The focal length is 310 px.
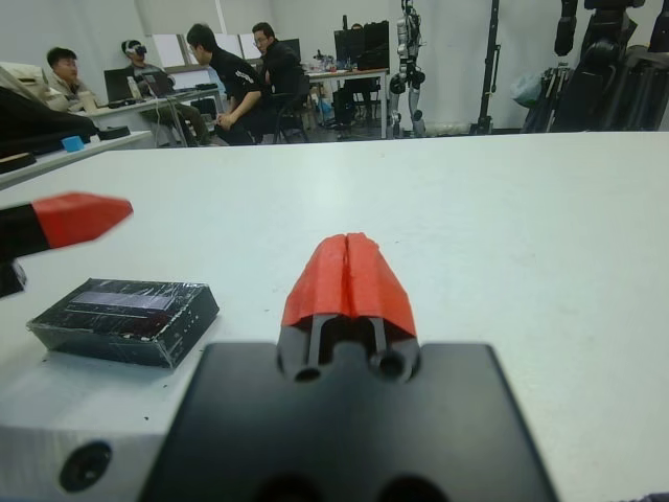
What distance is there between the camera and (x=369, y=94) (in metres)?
3.332

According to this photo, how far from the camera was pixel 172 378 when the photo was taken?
18.8 cm

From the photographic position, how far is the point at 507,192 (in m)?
0.377

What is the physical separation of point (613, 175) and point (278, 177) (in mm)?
479

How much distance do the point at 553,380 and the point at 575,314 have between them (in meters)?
0.061

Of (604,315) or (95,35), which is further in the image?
(95,35)

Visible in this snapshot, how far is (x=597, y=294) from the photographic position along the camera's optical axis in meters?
0.212

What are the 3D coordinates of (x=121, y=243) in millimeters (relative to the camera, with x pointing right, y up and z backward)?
(-260, 33, -363)

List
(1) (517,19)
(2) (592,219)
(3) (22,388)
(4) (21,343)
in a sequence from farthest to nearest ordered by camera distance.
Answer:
1. (1) (517,19)
2. (2) (592,219)
3. (4) (21,343)
4. (3) (22,388)

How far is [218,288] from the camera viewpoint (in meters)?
0.265

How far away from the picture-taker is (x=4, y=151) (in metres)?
0.981

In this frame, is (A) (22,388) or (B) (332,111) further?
(B) (332,111)

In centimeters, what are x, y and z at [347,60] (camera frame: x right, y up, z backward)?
(3.0, 209.6, -309.3)

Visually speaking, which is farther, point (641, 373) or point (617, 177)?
point (617, 177)

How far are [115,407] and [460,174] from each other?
1.522ft

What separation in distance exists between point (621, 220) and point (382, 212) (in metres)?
0.232

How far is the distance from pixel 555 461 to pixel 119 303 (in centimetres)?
26.7

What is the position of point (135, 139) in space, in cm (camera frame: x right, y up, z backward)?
(-79.0, 49.6, -117.1)

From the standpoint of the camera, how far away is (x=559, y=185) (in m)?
0.381

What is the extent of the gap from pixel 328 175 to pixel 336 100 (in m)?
3.417

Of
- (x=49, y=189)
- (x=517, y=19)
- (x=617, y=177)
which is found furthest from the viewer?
(x=517, y=19)

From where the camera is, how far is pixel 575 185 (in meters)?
0.376

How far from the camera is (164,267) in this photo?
304 mm
